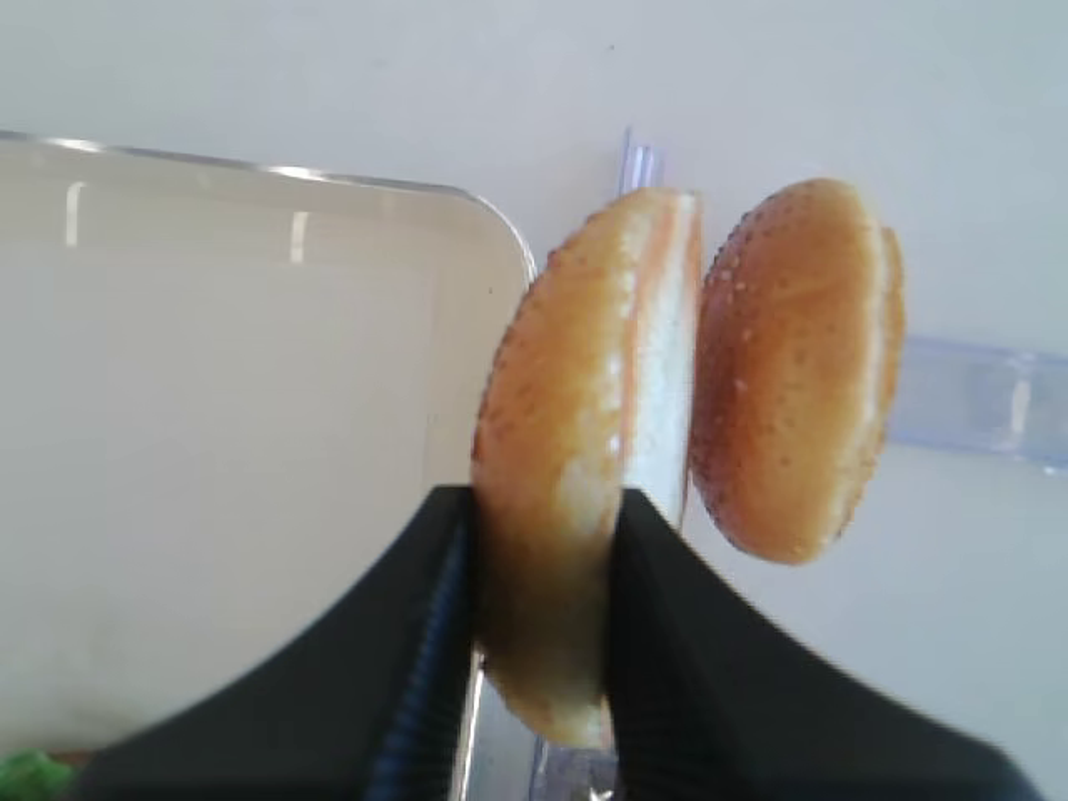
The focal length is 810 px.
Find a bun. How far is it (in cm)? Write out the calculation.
Location: (803, 307)
Endpoints: (778, 561), (816, 181)
Apparent size = sqrt((816 - 778)^2 + (561 - 181)^2) = 382 px
Actual size: about 8.8 cm
Depth = focal length * actual size / apparent size = 810 * 8.8 / 382 = 18.7 cm
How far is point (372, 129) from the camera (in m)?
0.26
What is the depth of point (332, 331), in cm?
27.0
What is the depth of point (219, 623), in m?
0.28
